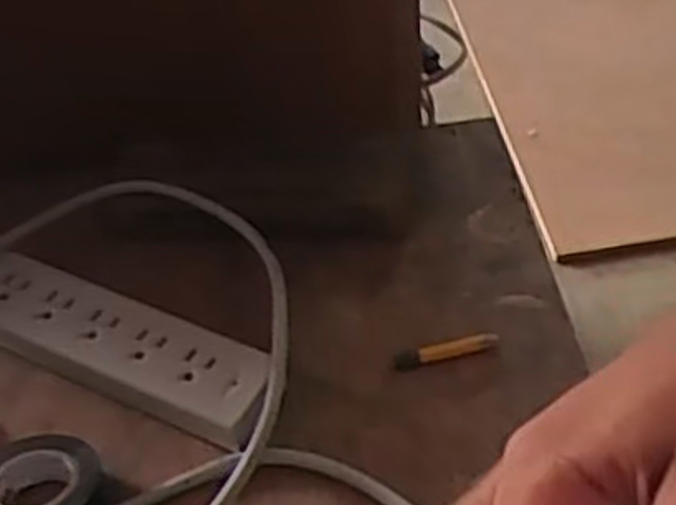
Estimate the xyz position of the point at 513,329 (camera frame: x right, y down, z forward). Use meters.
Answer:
(0.097, 0.043, 0.587)

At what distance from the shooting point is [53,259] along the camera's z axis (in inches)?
24.62

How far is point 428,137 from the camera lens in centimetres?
68.9

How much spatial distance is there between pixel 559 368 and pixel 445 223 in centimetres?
12.3

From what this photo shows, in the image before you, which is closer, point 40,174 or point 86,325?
point 86,325

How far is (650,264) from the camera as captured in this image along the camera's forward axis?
1.746 meters

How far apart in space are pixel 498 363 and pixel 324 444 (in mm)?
104

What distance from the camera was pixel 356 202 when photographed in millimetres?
632

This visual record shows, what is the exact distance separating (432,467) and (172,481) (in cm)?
13.0

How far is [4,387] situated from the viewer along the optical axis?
0.586 m

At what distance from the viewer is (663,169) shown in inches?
74.12

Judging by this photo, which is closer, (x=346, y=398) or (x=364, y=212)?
(x=346, y=398)

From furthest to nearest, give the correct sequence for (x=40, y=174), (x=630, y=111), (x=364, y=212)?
(x=630, y=111), (x=40, y=174), (x=364, y=212)

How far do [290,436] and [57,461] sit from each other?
11.8 cm

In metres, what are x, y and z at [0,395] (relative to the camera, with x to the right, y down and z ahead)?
(-0.186, 0.079, 0.582)

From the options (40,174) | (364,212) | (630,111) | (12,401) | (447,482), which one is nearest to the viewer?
(447,482)

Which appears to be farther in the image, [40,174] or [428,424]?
[40,174]

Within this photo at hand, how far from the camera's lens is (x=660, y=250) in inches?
69.21

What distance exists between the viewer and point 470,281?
24.15 inches

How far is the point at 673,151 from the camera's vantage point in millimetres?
1917

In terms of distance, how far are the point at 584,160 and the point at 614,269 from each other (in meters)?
0.259

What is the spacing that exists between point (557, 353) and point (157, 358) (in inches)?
8.50

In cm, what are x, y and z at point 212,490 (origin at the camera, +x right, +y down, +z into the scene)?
(-6.3, 12.1, 53.5)
